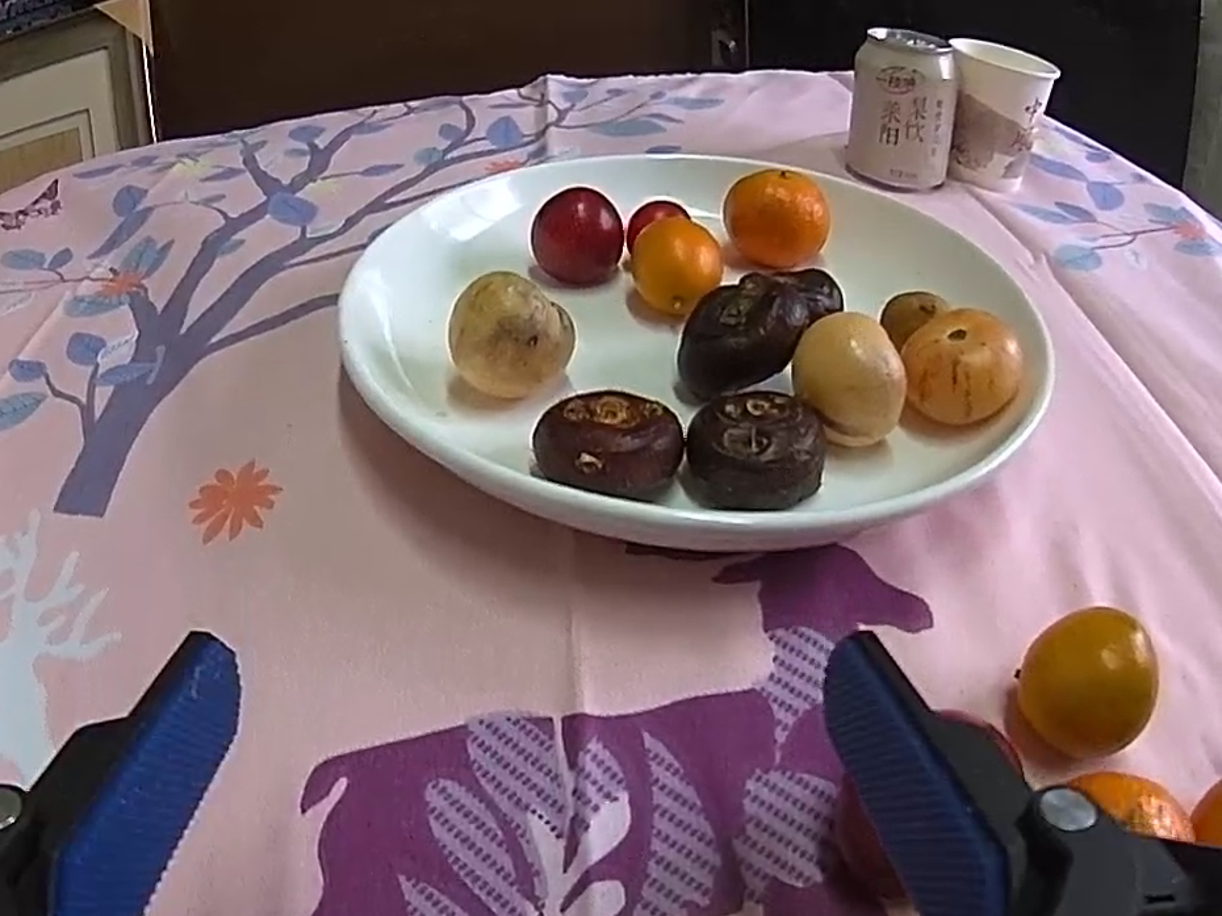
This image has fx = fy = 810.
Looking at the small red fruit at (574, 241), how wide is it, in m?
~0.037 meters.
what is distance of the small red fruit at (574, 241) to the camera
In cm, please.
~31.8 centimeters.
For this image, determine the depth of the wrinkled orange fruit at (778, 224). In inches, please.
~12.6 inches.
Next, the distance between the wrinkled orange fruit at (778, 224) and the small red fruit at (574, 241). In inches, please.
~3.4 inches.
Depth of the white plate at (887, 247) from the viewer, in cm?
~33.1 centimeters.
